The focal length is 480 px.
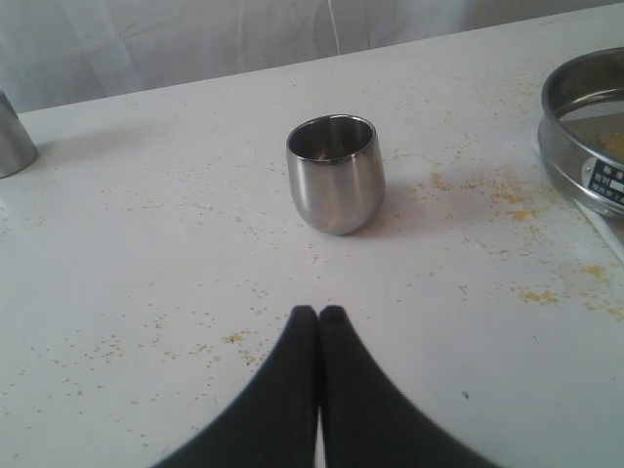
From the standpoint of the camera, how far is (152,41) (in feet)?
2.385

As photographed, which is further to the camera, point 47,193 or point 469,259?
point 47,193

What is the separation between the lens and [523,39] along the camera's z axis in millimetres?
608

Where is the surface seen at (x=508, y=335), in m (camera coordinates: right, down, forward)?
(0.114, 0.059, 0.284)

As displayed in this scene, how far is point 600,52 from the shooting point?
0.410 meters

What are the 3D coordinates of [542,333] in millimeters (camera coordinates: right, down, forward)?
(133, 57, 282)

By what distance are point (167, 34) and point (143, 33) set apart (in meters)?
0.036

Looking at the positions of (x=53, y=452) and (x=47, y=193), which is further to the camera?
(x=47, y=193)

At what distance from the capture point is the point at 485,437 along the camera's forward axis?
9.50 inches

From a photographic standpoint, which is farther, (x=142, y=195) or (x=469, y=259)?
(x=142, y=195)

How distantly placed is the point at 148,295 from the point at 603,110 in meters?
0.425

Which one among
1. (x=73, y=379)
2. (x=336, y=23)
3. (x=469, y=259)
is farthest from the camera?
(x=336, y=23)

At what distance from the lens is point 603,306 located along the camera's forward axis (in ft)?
0.953

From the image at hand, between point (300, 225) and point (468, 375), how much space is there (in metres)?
0.179

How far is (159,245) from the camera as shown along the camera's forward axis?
0.400 metres

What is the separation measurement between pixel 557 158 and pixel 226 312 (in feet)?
0.857

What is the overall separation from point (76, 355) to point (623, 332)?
1.092 ft

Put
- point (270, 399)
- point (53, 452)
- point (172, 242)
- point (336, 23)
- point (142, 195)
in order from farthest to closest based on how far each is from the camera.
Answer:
point (336, 23) > point (142, 195) > point (172, 242) > point (53, 452) > point (270, 399)

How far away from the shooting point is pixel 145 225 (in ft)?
1.403

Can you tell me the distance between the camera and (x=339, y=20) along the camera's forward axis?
70.8cm

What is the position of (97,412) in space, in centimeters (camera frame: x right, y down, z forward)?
(-12.4, 10.3, 28.4)

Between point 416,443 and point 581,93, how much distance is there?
1.482 feet

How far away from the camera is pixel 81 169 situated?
528mm
